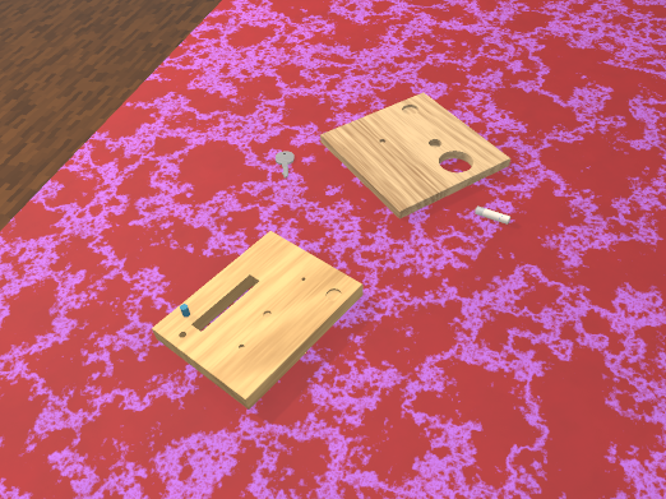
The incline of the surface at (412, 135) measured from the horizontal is 0 deg.
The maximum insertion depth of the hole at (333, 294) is 0.3 centimeters.
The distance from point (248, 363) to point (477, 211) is 35.3 centimeters.
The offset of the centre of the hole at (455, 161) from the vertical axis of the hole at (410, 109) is 13.6 centimeters.
